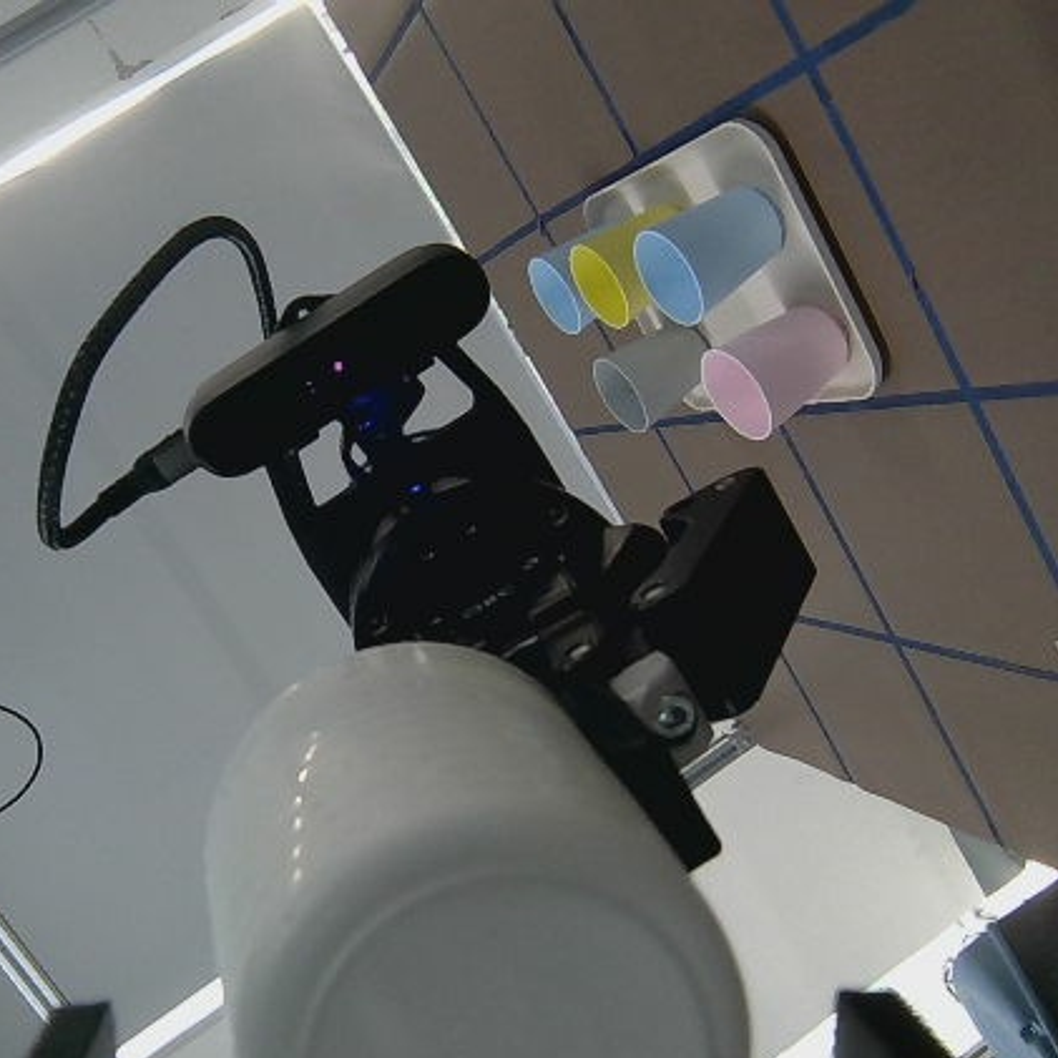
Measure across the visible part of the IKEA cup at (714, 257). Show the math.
Actual size ≈ 6.4 cm
Edge pixels: (691, 210), (731, 291)
Apparent size = √((731 - 691)² + (291 - 210)²) = 90 px
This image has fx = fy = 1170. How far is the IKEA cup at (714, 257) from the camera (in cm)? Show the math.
Distance from the camera = focal length × actual size / apparent size = 1170 × 6.4 / 90 = 83.2 cm
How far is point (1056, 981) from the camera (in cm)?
64.8
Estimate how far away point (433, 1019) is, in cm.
16.4
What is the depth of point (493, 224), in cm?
129.1
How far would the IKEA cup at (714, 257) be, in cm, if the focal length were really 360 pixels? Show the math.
Distance from the camera = focal length × actual size / apparent size = 360 × 6.4 / 90 = 25.6 cm
